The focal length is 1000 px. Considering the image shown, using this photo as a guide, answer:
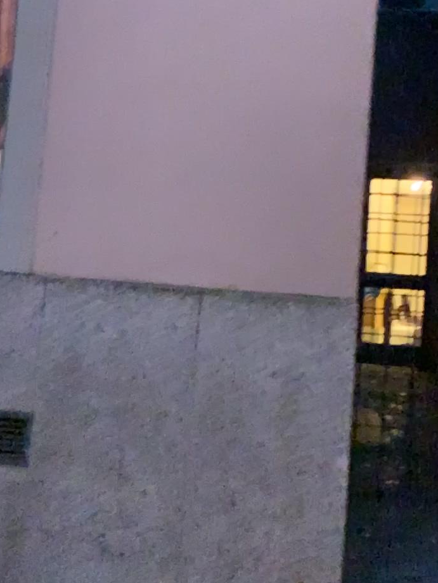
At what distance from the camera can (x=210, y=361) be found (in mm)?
3848

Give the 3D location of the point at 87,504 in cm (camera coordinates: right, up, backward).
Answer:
(-49, -80, -382)

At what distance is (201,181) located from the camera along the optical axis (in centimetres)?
393

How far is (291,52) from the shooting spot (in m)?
3.94

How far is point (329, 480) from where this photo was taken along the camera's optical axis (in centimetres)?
379

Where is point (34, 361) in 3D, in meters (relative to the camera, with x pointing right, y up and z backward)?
(-0.71, -0.27, -3.89)

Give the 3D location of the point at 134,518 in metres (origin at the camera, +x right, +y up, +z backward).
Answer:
(-0.31, -0.84, -3.80)

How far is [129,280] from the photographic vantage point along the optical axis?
3.91 meters

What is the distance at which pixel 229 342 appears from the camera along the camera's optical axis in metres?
3.85

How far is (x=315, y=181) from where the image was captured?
12.8 ft

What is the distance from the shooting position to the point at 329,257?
12.7 ft

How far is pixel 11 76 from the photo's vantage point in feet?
13.2
